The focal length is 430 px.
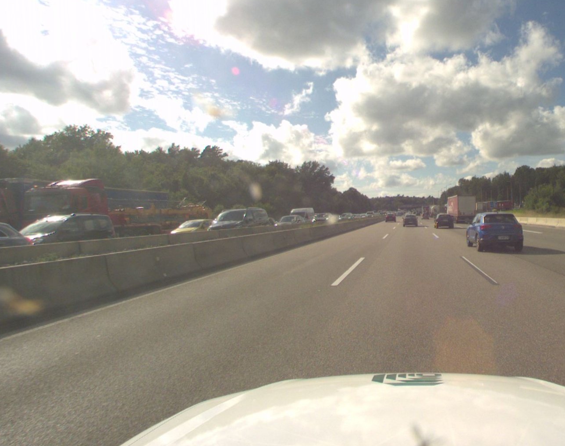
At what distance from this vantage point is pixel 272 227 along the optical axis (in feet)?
79.4

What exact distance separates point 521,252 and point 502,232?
1165 mm

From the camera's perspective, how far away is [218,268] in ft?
44.3

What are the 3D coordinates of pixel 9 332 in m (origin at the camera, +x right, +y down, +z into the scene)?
(-3.45, 1.44, 6.97)

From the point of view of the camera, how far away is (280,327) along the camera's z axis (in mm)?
6109

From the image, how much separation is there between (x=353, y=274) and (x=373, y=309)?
13.4 ft

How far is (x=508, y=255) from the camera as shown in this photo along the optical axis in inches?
518

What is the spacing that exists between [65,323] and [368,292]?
4.76m

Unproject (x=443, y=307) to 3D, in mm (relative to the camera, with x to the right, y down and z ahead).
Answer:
(2594, 1363, 6494)

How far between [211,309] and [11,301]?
2.87m

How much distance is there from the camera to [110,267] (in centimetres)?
1002

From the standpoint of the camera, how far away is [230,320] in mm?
6749

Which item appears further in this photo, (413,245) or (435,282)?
(413,245)

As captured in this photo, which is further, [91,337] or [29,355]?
[91,337]

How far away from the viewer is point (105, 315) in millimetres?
7785

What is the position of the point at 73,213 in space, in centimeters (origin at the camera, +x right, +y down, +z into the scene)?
(-942, -48, 2401)

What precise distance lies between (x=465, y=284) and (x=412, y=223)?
131 ft

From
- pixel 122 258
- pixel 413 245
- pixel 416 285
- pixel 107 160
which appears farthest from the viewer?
pixel 107 160

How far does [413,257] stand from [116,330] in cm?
1008

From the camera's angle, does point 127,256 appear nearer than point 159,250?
Yes

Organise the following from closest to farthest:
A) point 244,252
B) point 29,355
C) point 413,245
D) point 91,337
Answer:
point 29,355 → point 91,337 → point 244,252 → point 413,245

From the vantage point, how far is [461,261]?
12250 millimetres

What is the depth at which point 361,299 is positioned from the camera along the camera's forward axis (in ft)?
24.8
